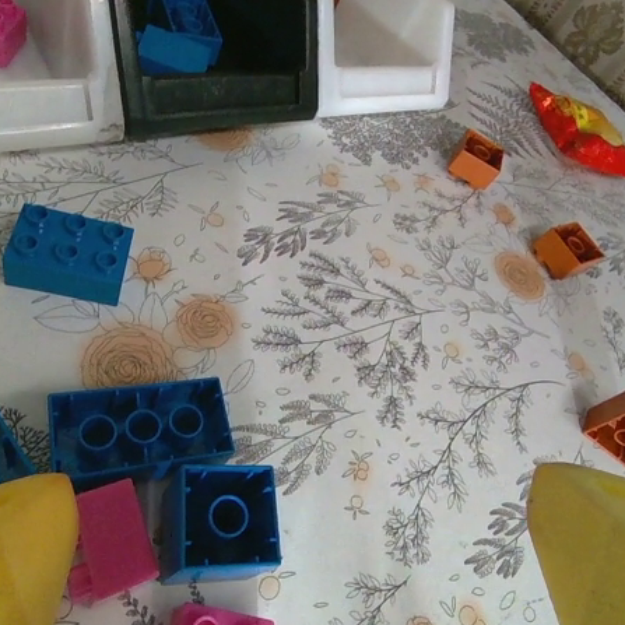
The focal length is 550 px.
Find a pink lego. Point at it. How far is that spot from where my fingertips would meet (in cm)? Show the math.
Where the fingertips would meet: pixel (301, 496), depth ≈ 9.4 cm
Pink lego: pixel (112, 543), depth ≈ 16.6 cm
Ahead = object depth - fingertip depth = 16.6 - 9.4 = 7.2 cm
Right of the fingertips ≈ -5.7 cm
Down from the fingertips ≈ 4.1 cm
Distance = √(ahead² + right² + down²) = √(7.2² + (-5.7)² + 4.1²) = 10.1 cm
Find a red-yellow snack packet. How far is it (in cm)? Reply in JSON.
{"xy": [582, 125], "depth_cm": 46.9}
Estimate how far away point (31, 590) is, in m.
0.080
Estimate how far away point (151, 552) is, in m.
0.168
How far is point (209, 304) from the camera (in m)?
0.263
